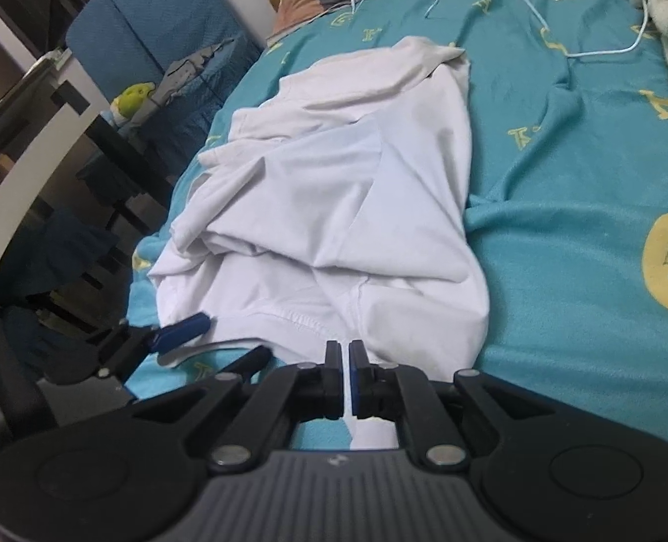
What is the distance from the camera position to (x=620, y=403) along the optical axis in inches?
5.66

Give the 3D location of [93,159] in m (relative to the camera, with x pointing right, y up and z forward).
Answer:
(-0.865, 0.395, 1.074)

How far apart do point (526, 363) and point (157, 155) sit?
119.0 centimetres

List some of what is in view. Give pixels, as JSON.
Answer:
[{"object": "cable", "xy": [528, 2]}]

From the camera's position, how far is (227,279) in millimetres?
310

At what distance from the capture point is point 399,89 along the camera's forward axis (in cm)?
32.8

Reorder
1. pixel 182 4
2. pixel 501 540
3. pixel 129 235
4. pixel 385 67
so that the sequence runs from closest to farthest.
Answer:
pixel 501 540 < pixel 385 67 < pixel 182 4 < pixel 129 235

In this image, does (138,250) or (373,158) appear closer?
(373,158)

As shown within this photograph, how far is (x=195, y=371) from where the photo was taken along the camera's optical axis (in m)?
0.29

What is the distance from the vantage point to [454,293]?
0.20 meters

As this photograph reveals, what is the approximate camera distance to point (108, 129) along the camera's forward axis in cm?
72.2

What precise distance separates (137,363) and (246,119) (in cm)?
27.3

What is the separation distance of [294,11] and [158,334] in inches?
34.53

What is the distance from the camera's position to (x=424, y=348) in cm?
18.7

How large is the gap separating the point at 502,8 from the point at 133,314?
27.31 inches

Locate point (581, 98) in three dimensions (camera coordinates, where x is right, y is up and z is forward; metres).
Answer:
(0.240, 0.167, 0.269)

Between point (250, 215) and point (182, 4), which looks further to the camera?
point (182, 4)

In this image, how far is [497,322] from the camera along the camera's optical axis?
0.20 metres
